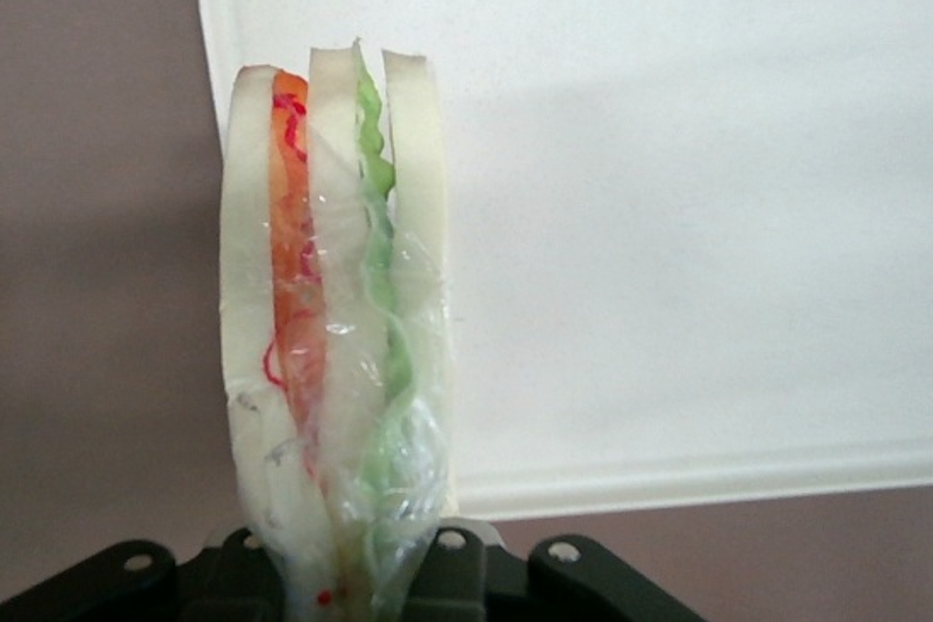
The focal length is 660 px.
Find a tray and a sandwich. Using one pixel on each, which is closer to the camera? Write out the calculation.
Tray: at (678, 170), depth: about 28.3 cm
Sandwich: at (335, 357), depth: about 12.5 cm
Compare the depths: 12.5 < 28.3
Answer: sandwich
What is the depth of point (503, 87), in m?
0.271
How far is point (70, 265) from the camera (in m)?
0.293
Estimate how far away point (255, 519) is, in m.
0.120
